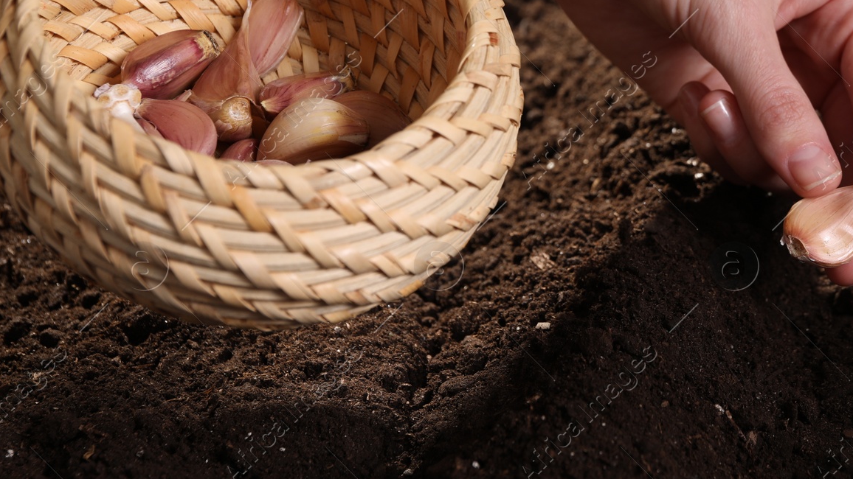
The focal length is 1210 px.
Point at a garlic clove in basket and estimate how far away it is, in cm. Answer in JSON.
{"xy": [313, 132], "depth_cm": 30.1}
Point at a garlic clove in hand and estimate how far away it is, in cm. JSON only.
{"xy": [828, 225], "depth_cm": 30.5}
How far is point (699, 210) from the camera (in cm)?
35.1
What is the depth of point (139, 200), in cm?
24.2
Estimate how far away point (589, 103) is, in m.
0.402
